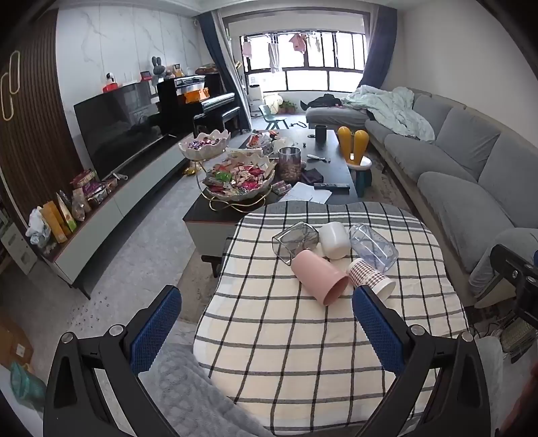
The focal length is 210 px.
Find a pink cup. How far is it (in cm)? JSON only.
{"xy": [322, 279], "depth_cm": 35.5}
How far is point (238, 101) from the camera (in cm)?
286.7
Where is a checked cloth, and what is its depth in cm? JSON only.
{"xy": [296, 361], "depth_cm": 30.2}
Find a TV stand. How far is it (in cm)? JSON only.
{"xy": [150, 170], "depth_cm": 154.2}
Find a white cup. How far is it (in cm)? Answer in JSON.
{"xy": [333, 235], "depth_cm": 44.2}
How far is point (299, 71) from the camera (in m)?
3.61
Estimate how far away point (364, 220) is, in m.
0.55
